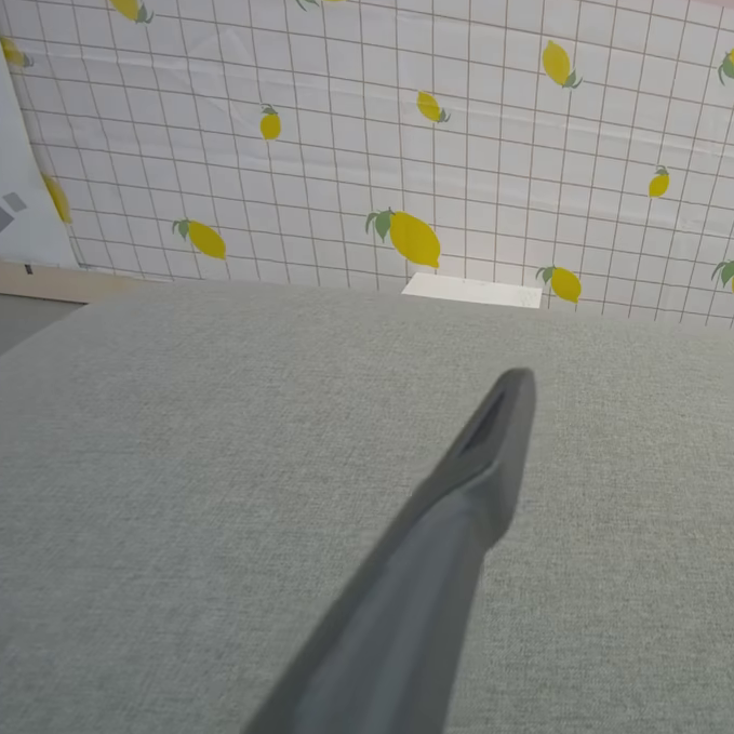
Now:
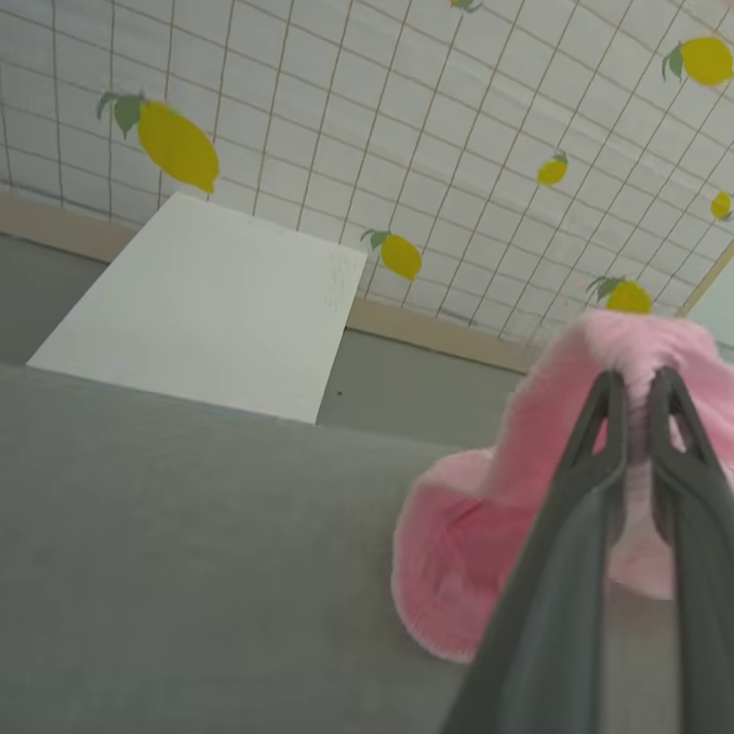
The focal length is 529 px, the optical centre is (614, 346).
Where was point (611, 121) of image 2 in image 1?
[692, 131]
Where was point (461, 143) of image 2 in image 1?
[589, 183]
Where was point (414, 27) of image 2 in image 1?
[542, 111]
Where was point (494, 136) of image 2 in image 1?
[611, 170]
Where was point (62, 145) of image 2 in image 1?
[347, 257]
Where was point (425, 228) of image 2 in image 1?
[577, 257]
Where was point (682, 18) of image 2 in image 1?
[723, 35]
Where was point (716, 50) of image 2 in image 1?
out of view
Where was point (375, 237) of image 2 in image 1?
[545, 273]
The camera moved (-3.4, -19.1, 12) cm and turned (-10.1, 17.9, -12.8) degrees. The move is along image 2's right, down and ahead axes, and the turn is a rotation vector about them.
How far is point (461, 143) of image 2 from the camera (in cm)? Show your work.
In image 1: (589, 183)
Lens distortion: small
With the camera's turn undone = (589, 183) rotated by (10.1, -17.9, 12.8) degrees = (462, 39)
Shift in y = 39 - 143 = -104 px
Pixels from centre = 39 - 346 = -307 px
Depth = (focal length * move down - pixels from centre * move ahead) / shift = (529 * (-19.1) - (-307) * 12) / (-104) = (-10103.9 - (-3684)) / (-104) = -6419.9 / (-104) = 61.7 cm
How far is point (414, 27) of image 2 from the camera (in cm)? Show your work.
In image 1: (542, 111)
Lens distortion: small
With the camera's turn undone = (542, 111) rotated by (10.1, -17.9, 12.8) degrees = (422, -72)
Shift in y = -72 - 27 = -99 px
Pixels from centre = -72 - 346 = -418 px
Depth = (focal length * move down - pixels from centre * move ahead) / shift = (529 * (-19.1) - (-418) * 12) / (-99) = (-10103.9 - (-5016)) / (-99) = -5087.9 / (-99) = 51.4 cm
